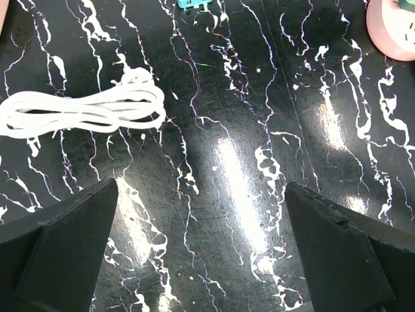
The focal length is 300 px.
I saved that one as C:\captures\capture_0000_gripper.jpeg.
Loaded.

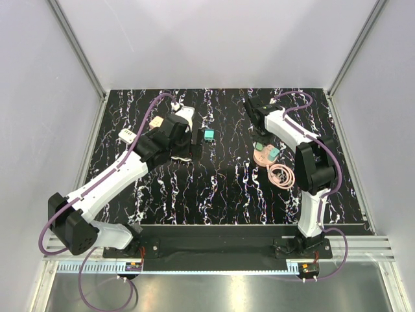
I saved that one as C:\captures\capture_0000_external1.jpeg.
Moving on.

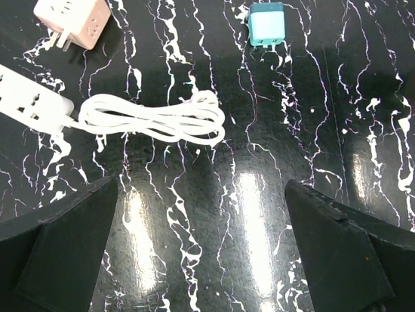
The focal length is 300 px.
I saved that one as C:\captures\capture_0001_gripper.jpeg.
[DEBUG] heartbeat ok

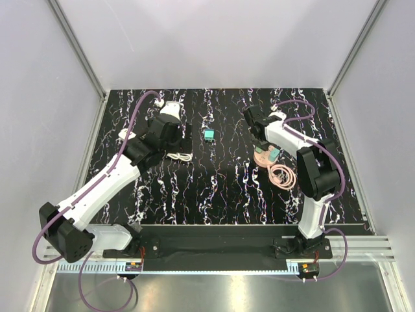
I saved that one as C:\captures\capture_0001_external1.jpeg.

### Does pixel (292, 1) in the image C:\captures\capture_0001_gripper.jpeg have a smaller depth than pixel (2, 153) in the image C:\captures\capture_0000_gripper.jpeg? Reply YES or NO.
NO

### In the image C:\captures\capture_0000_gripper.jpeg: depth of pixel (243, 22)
340 millimeters

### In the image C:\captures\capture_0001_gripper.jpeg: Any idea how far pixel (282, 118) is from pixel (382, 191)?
156 millimeters

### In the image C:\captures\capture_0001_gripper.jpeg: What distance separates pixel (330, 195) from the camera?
371 millimeters

